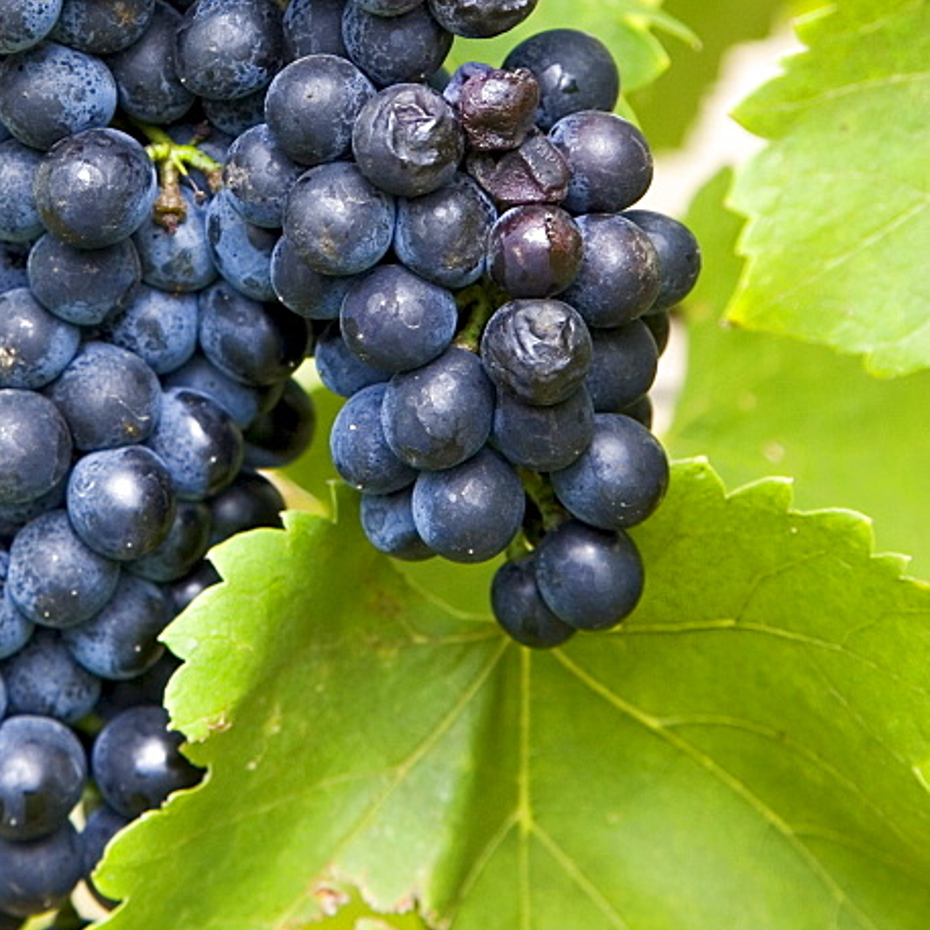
The true width of the single grape @ (469, 507) is 1.4 cm.
